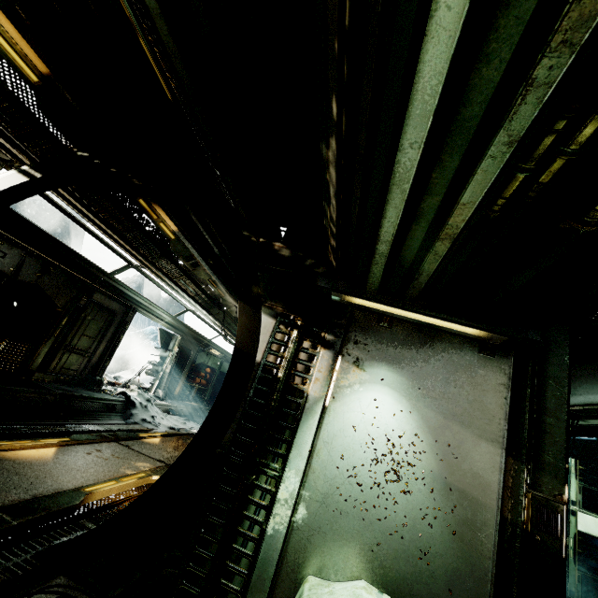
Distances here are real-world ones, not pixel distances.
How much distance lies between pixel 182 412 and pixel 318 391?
39.0 ft

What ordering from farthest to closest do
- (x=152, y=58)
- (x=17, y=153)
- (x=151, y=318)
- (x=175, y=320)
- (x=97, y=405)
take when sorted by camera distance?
1. (x=175, y=320)
2. (x=151, y=318)
3. (x=97, y=405)
4. (x=17, y=153)
5. (x=152, y=58)

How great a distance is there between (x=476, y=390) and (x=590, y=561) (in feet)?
45.8

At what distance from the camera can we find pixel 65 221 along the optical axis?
210ft

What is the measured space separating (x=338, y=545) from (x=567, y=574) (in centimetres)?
1381

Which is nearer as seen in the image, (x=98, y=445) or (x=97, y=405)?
(x=98, y=445)

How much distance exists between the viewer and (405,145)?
1.36 meters

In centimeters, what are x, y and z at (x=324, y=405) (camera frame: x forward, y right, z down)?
(291, 25, 104)

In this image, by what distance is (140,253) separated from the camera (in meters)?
7.30

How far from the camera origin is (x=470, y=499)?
2.50 meters

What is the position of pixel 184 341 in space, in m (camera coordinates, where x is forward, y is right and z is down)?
(13.62, -5.21, 1.94)

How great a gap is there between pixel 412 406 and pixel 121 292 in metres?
9.14

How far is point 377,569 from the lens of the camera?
240 centimetres

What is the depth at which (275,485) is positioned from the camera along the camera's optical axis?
106 inches

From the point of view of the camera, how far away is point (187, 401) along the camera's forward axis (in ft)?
50.2

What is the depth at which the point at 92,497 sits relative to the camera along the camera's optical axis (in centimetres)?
404

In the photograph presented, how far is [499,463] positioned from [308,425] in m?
1.67

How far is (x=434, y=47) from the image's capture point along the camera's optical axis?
1002 millimetres

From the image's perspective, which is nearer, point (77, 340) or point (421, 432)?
point (421, 432)

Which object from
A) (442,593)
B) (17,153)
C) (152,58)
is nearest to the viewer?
(442,593)

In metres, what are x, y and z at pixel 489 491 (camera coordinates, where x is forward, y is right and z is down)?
(2.51, 1.60, 1.61)

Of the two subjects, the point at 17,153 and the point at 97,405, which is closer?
the point at 17,153

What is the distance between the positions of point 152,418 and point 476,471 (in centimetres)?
960
